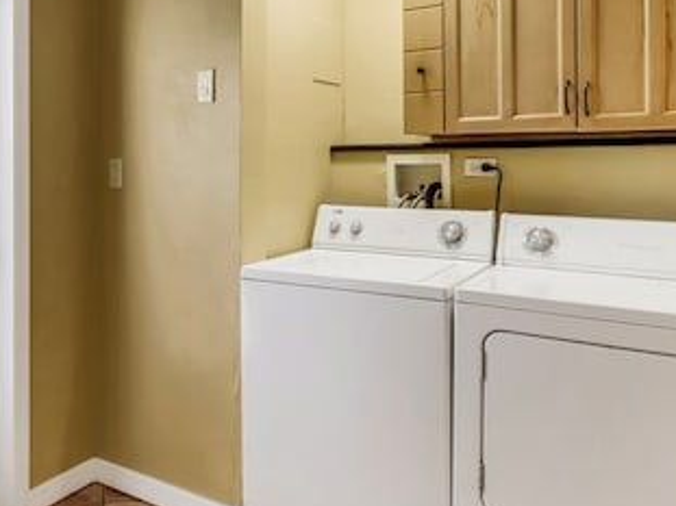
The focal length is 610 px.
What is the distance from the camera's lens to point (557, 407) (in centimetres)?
172

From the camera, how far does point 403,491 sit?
1.91 meters

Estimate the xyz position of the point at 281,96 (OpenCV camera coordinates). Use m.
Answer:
(-0.22, -0.60, 2.27)

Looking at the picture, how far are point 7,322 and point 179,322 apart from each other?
600 mm

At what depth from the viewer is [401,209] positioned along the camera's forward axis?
2402mm

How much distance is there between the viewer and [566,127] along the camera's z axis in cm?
209

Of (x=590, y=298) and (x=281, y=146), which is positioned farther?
(x=281, y=146)

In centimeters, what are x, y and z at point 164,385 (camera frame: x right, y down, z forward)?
(-66, 49, 228)

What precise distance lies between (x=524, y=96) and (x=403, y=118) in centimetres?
48

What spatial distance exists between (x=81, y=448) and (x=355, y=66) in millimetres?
1951

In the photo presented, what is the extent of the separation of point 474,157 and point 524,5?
23.7 inches

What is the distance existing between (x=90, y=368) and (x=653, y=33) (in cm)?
227

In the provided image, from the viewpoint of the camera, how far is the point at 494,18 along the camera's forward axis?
7.03 feet

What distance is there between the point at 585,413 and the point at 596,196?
0.94 meters

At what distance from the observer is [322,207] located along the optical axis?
99.0 inches

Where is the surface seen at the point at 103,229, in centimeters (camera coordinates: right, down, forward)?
(-95, -10, 236)

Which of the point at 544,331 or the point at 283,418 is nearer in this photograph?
the point at 544,331

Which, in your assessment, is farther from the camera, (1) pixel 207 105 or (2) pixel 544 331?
(1) pixel 207 105

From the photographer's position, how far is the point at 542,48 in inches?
82.6

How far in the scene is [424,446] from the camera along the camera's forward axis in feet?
6.12

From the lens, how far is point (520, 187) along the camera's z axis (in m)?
2.44
